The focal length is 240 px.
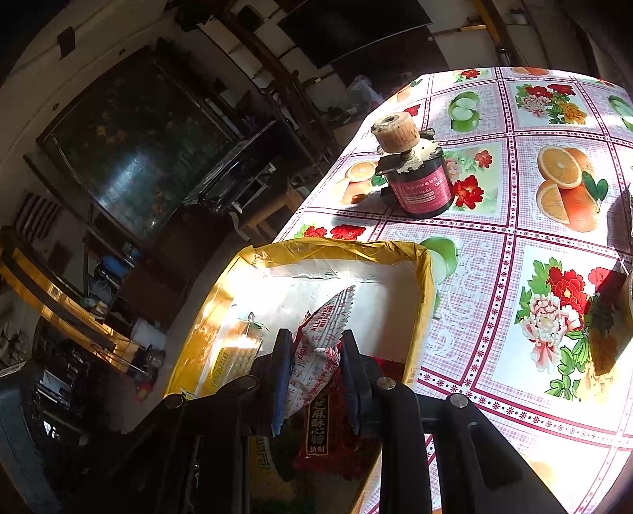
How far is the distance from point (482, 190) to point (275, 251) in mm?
202

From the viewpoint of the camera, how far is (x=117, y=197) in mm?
1977

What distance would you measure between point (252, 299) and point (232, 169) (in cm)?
140.1

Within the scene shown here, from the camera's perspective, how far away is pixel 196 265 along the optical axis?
266.0cm

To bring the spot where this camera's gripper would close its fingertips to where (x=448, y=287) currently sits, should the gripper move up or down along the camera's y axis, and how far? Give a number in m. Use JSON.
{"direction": "up", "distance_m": 0.026}

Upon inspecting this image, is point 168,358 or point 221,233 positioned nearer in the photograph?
point 168,358

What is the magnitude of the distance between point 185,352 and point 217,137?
3.284 metres

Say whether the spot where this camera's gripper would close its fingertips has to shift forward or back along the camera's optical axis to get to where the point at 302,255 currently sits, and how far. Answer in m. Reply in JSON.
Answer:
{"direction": "forward", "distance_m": 0.082}

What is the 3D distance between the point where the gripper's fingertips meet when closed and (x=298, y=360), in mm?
20

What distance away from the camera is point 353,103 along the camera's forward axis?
184.7cm

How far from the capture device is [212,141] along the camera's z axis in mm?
2633

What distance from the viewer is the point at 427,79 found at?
0.277 m

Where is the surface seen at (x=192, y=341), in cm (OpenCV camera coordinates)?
(-11.4, 6.5, 20.6)

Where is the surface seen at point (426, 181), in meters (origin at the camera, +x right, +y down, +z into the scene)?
(0.090, -0.073, 0.168)

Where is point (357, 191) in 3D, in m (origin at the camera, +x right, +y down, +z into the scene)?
(0.055, -0.099, 0.279)

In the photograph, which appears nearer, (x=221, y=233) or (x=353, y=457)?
(x=353, y=457)

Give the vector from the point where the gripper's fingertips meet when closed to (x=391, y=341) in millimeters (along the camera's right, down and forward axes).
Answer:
(51, 9, 22)

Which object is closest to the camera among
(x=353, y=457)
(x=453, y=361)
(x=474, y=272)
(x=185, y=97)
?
(x=353, y=457)

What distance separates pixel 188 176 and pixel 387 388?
3.149 meters

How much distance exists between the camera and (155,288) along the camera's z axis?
234.0cm

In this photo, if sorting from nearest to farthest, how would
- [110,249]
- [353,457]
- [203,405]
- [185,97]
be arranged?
[203,405] → [353,457] → [110,249] → [185,97]

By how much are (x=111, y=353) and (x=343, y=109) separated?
3632mm

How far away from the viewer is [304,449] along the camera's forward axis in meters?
0.096

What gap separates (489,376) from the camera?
10.1cm

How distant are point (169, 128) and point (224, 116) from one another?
0.790 m

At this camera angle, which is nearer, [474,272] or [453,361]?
[453,361]

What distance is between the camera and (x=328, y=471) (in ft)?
0.296
